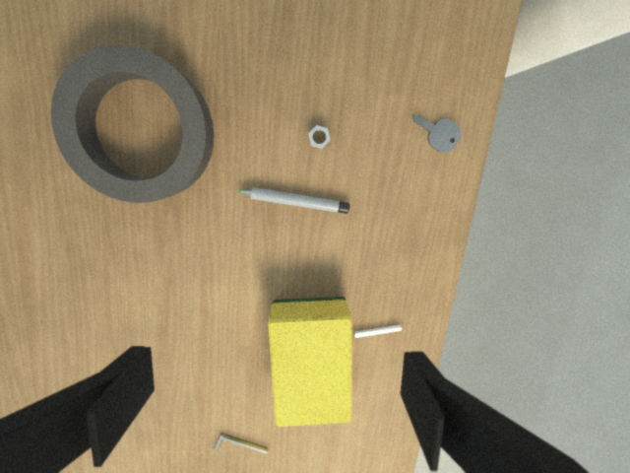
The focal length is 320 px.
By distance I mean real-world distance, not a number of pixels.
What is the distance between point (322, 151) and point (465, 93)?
12.5cm

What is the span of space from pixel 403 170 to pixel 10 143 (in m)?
0.32

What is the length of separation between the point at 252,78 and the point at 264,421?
0.33 metres

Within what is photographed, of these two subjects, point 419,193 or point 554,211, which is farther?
point 554,211

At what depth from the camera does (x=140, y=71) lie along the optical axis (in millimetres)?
226

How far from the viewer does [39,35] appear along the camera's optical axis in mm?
239

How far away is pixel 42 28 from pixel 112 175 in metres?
0.12

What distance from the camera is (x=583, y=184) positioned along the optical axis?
1.885ft

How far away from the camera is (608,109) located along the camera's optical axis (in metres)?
0.54

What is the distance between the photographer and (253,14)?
242 millimetres

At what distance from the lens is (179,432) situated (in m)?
0.33

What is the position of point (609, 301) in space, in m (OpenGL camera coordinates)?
(0.467, -0.102, -0.509)

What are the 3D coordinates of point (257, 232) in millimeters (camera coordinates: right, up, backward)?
(-51, 4, -284)

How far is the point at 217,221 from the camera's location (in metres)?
0.28

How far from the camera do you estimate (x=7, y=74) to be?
0.801ft

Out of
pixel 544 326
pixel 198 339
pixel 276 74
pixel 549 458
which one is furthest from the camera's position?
pixel 544 326
